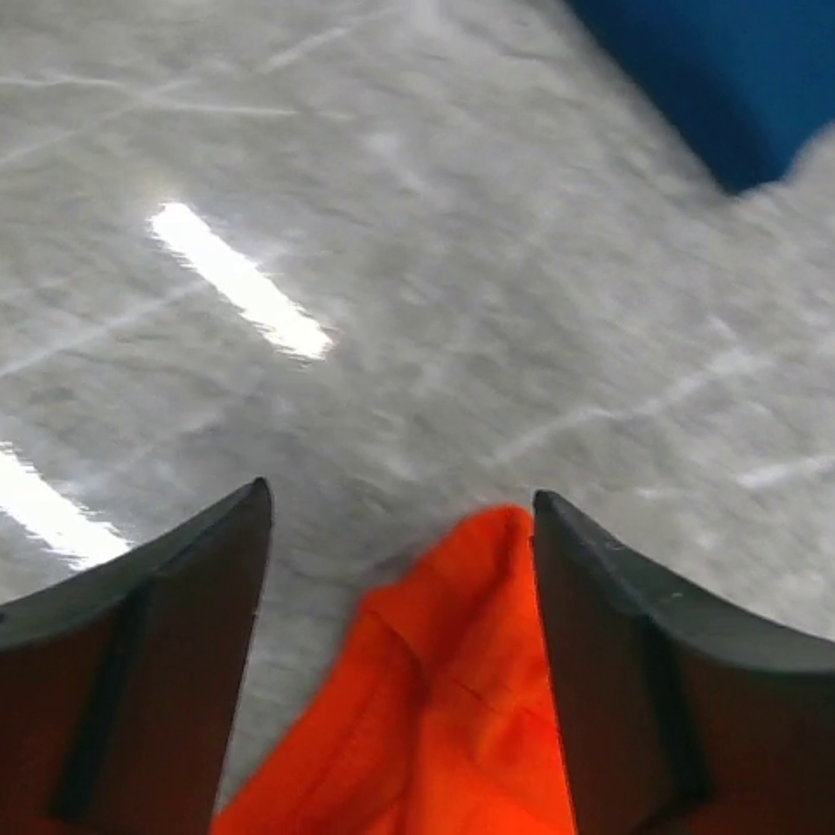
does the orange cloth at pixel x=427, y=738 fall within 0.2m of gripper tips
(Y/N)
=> Y
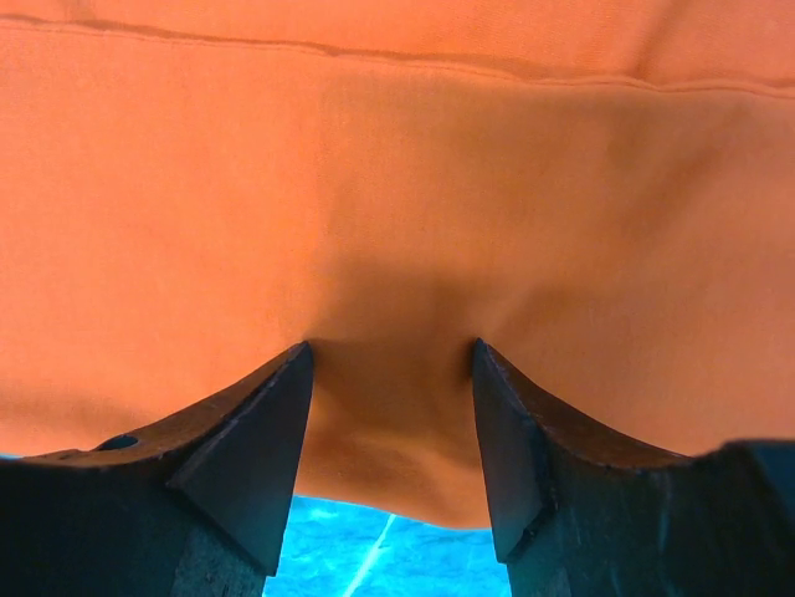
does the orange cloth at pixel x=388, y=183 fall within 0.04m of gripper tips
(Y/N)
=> N
